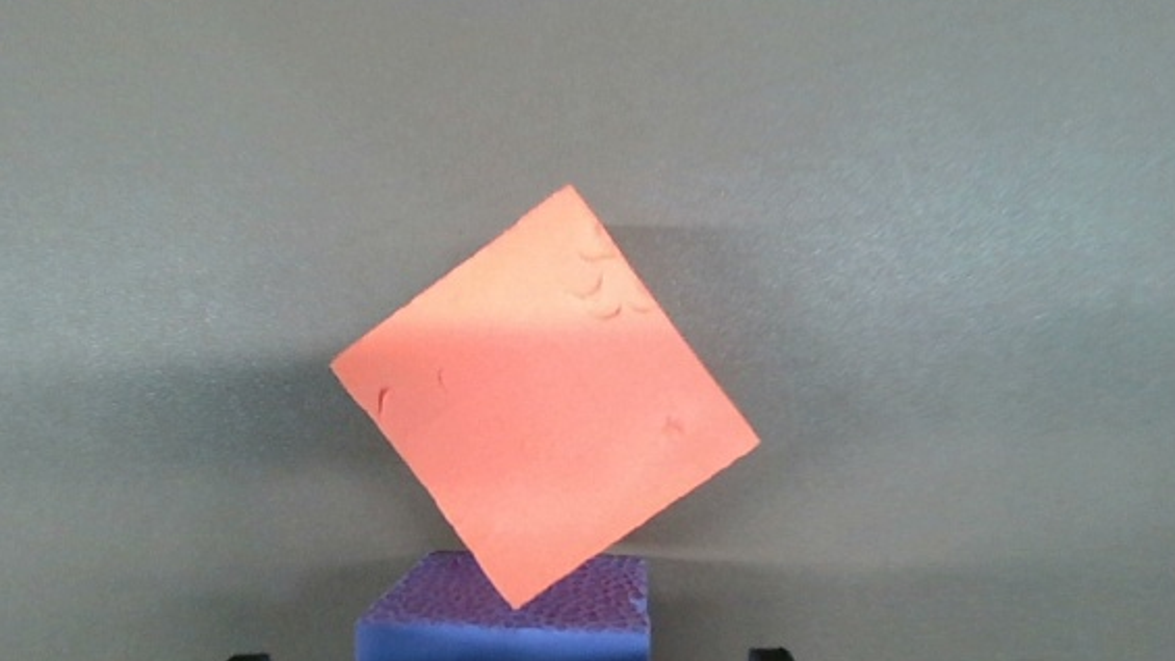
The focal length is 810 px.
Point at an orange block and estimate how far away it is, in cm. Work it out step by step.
Location: (535, 387)
Endpoints: (449, 273), (635, 526)
Size in pixels = √((635 - 449)² + (526 - 273)²) = 314 px
True size ≈ 6.1 cm
Distance from the camera = focal length × true size / size in pixels = 810 × 6.1 / 314 = 15.7 cm
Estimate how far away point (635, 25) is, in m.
0.21
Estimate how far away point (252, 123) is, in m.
0.22
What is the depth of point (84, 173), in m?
0.22
